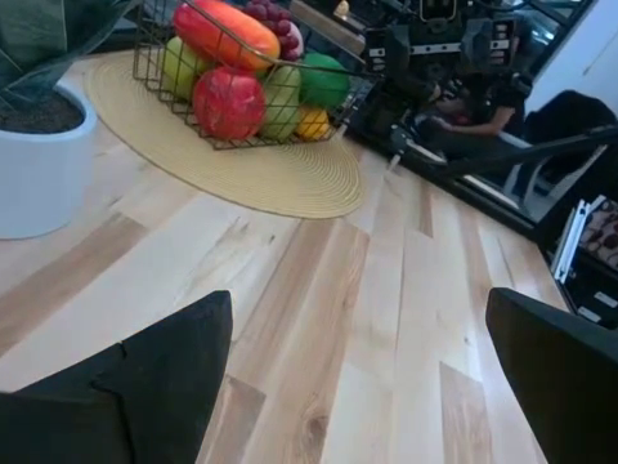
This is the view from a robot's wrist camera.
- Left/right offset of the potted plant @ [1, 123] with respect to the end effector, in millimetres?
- Left 189 mm
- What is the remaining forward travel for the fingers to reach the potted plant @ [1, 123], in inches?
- 5.5 in
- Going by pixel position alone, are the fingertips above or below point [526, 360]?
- Above
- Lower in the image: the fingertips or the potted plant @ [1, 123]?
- The fingertips
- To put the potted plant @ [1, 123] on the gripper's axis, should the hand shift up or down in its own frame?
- Up
